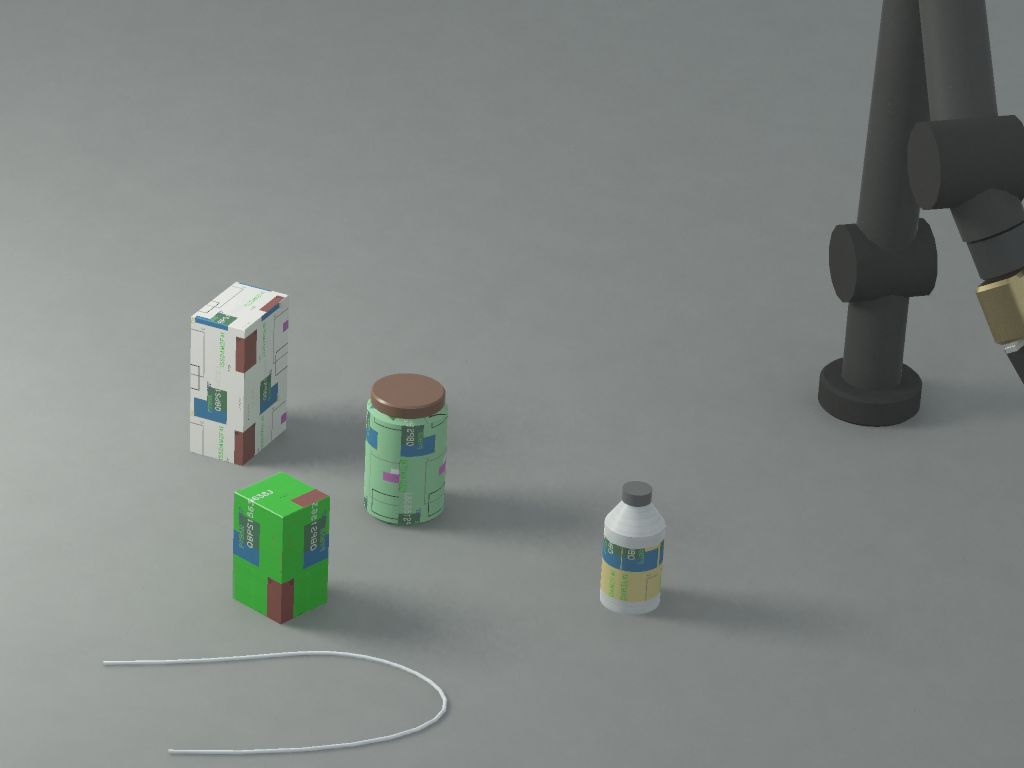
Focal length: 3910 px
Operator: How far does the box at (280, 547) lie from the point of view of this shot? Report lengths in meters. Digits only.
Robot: 3.86
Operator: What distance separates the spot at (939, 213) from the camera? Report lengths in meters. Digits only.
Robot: 4.84
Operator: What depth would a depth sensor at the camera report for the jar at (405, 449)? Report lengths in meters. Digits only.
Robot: 4.04
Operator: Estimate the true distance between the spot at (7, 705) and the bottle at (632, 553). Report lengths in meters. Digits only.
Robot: 0.64
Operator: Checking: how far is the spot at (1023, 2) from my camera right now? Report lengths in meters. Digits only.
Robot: 5.48
